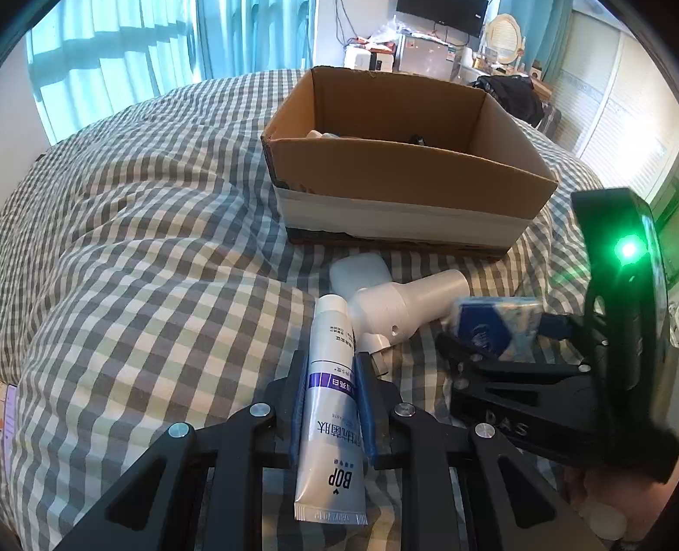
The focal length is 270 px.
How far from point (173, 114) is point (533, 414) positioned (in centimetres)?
58.8

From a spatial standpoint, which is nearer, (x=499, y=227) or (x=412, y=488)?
(x=412, y=488)

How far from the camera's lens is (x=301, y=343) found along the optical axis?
0.160 metres

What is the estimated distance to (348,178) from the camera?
0.165 meters

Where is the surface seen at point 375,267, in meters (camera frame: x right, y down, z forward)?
(0.030, -0.007, 0.217)

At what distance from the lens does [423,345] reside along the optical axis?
18.8cm

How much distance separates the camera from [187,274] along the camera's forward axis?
15.7 centimetres

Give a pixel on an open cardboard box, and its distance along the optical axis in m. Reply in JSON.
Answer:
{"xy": [405, 169], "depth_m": 0.156}

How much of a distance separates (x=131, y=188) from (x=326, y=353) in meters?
0.259

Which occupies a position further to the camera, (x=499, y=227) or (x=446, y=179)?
(x=499, y=227)

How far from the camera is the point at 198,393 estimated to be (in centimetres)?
10.2

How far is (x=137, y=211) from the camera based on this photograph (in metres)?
0.174

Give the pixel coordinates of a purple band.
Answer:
(331, 381)

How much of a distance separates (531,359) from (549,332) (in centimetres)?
3.0

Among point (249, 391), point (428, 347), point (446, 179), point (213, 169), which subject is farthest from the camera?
point (213, 169)

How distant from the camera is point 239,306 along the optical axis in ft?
0.496

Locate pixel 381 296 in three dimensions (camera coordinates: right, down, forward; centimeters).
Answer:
(2.7, 1.3, 16.9)

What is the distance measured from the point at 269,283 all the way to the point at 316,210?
2.50 inches

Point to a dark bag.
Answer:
[514, 93]

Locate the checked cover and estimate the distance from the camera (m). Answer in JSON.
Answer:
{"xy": [145, 256], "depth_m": 0.149}

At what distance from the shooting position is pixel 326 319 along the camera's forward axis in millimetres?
130
